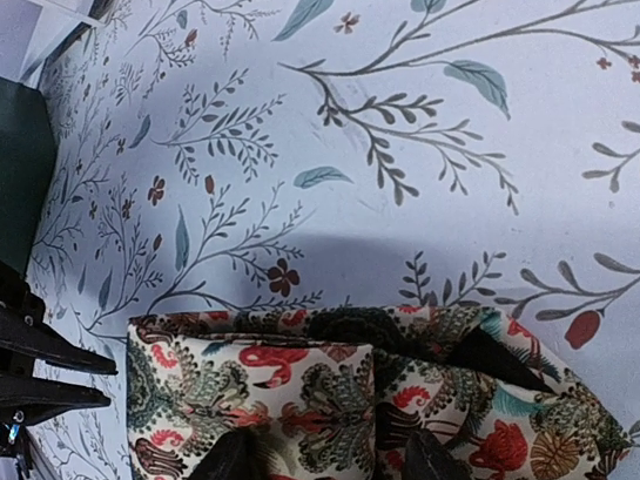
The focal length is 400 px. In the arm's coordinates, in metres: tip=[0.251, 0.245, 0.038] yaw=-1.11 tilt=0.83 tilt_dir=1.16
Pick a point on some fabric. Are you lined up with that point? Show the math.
Fabric: at (310, 378)
Where the gripper would land if lowered vertically: (326, 448)
Offset right in the image ≈ 0.004 m
Offset up in the image ≈ 0.021 m
Image right, in the arm's axes = (cos(yaw), sin(yaw)) = (cos(-1.11), sin(-1.11)) = (0.445, -0.896)
Image up, in the arm's axes = (-sin(yaw), cos(yaw)) = (0.896, 0.445)
Move = offset right · image right + offset up · image up = 0.004 · (0.445, -0.896) + 0.021 · (0.896, 0.445) = (0.021, 0.006) m
Goal = tip + move = (0.251, 0.245) + (0.021, 0.006) = (0.272, 0.251) m
Length of the move = √(0.021² + 0.006²) = 0.022 m
Lined up (within 0.02 m)? 0.022 ≥ 0.02, so no
